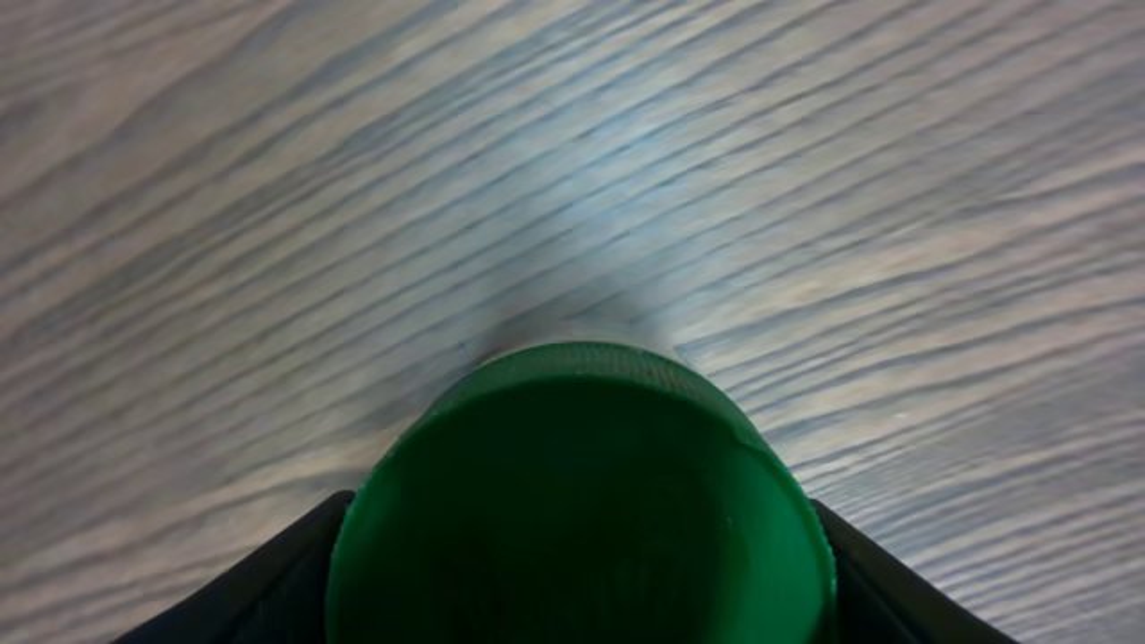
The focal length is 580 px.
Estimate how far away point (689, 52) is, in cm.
16.0
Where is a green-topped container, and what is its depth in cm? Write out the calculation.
Location: (582, 510)
Edges: (360, 492), (802, 492)
Apparent span = 802 - 360 = 442 px
Physical span ≈ 5.5 cm
Distance from the camera = focal length · physical span / apparent span = 580 · 5.5 / 442 = 7.2 cm
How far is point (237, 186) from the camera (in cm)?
16.0
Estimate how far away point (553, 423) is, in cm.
7.1
